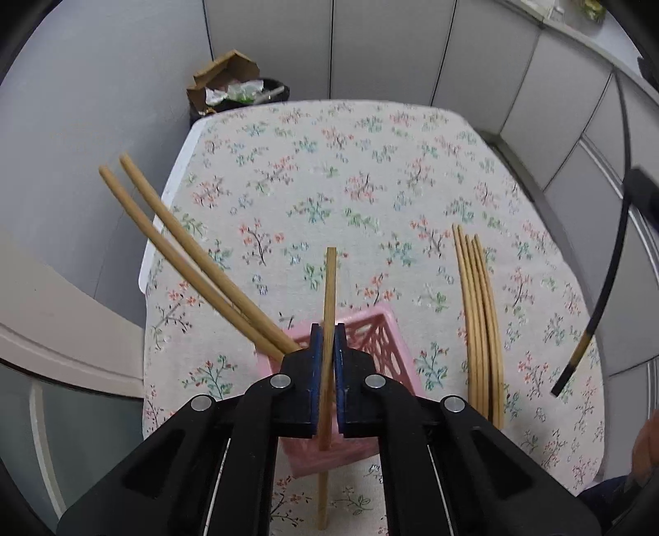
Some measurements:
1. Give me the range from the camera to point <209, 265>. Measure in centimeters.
10.5
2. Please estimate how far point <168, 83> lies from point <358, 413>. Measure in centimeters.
68.7
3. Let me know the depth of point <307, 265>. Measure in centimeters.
26.4
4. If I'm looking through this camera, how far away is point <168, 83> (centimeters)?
37.9
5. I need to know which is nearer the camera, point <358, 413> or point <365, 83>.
point <358, 413>
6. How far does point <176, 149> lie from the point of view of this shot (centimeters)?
48.5
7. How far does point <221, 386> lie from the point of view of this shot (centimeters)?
19.8
